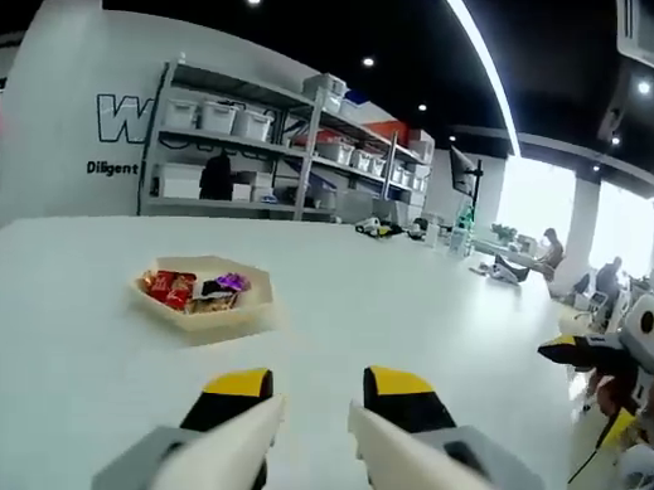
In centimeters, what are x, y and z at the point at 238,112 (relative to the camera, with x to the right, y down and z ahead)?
(-71.5, -109.7, 191.6)

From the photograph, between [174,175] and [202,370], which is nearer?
[202,370]

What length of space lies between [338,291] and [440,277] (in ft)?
1.281

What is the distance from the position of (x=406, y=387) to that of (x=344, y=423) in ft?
0.445

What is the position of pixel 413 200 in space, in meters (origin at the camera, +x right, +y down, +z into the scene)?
(1.583, -0.804, 4.625)

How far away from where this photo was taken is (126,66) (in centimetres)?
143.6

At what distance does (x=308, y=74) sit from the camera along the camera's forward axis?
2.923 meters

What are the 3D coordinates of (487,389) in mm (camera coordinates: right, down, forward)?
(187, 164, 232)

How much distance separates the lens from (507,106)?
2427mm

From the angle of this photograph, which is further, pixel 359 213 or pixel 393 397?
pixel 359 213

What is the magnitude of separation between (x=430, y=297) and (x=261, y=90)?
2315 mm

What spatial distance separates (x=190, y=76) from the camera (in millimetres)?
1668

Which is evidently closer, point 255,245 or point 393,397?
point 393,397

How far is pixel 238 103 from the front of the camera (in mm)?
2386

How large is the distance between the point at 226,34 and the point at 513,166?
5.517 metres

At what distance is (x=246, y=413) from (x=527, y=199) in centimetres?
588.9

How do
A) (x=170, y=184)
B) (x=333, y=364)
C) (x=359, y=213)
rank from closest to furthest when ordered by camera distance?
(x=333, y=364)
(x=170, y=184)
(x=359, y=213)

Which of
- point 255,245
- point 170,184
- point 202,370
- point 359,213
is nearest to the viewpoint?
point 202,370

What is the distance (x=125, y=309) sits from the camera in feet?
0.833

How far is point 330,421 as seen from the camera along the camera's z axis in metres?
0.180

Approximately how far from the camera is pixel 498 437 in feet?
0.518

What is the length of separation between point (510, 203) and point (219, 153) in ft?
17.298

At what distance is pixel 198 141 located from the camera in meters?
2.219
